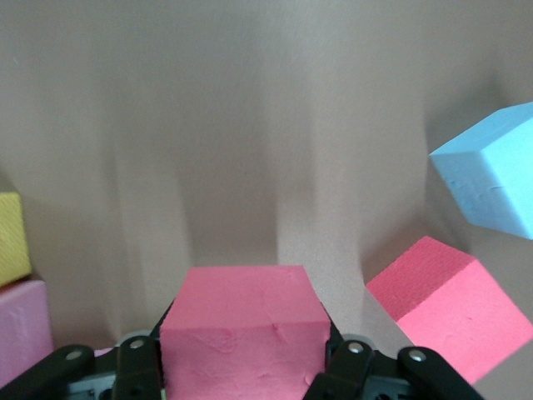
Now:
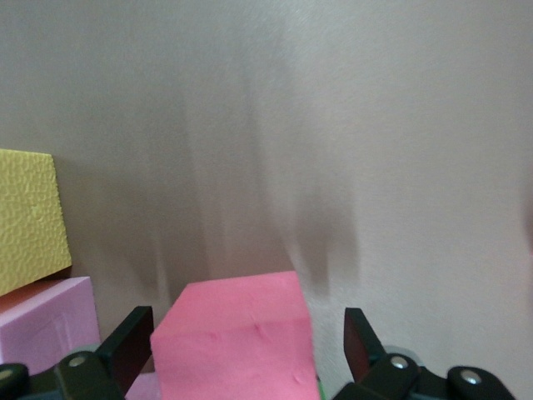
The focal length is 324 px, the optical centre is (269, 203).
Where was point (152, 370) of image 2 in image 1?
hidden
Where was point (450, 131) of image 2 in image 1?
[308, 194]
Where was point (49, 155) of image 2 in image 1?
[17, 194]
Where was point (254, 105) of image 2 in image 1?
[165, 167]
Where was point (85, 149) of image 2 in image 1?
[43, 191]
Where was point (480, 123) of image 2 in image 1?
[330, 190]
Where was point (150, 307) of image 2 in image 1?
on the gripper
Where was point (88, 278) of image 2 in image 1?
[43, 283]
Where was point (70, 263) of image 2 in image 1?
[29, 271]
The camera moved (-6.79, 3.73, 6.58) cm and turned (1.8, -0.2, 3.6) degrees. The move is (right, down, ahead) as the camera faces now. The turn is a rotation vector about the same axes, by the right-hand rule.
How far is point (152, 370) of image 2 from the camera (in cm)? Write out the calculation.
Match in image 1: hidden, so can't triangulate
Depth by eye ≈ 17.9 cm
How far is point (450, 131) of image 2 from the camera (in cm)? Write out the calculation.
Match in image 1: (308, 194)
Lens distortion: small
Corrected for the turn = (308, 194) rotated by (-1.8, 0.2, -3.6) degrees = (309, 202)
Shift in x = 309 - 450 = -141 px
Pixels from centre = 309 - 269 = 40 px
Depth = (focal length * move right - pixels from centre * move ahead) / shift = (324 * (-6.79) - 40 * 6.58) / (-141) = (-2199.96 - 263.2) / (-141) = -2463.16 / (-141) = 17.5 cm
